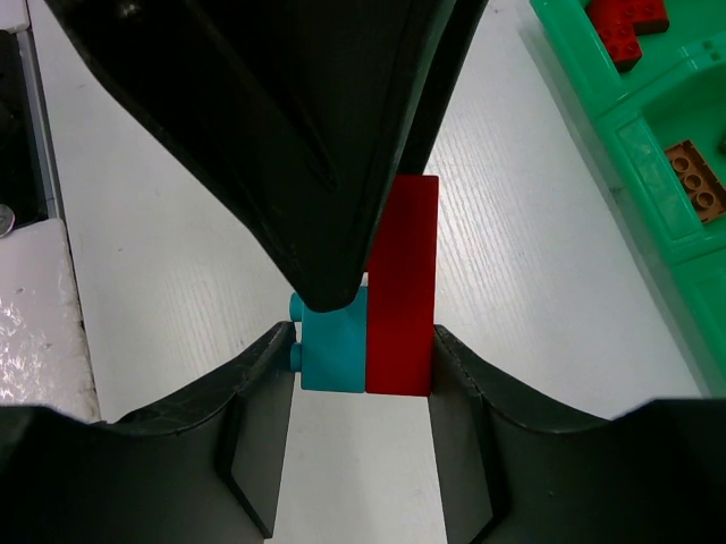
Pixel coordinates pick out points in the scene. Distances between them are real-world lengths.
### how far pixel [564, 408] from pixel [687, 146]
Approx. 36.1 cm.

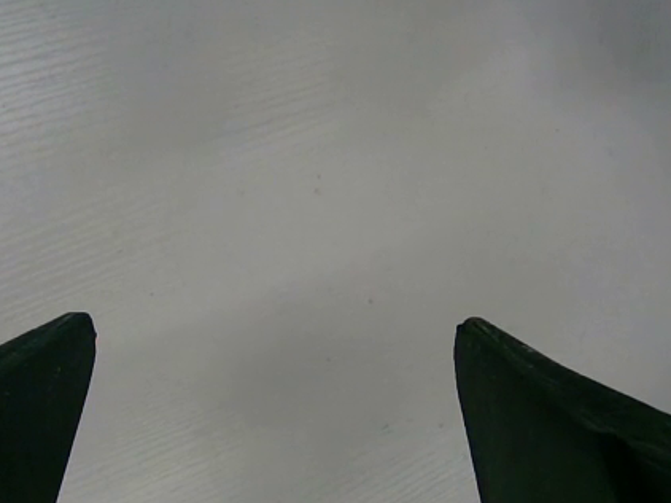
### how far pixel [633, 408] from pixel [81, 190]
Approx. 26.1 cm.

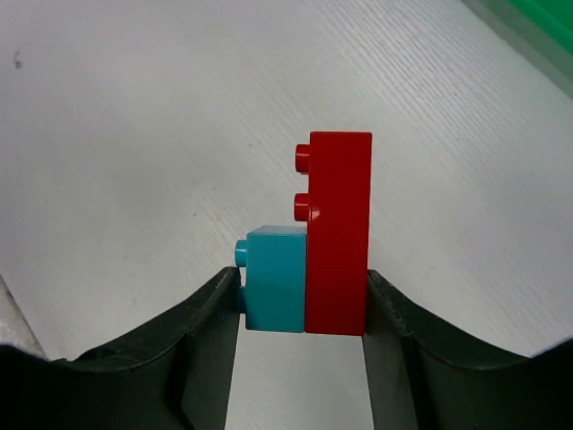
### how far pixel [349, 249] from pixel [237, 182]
Approx. 19.1 cm.

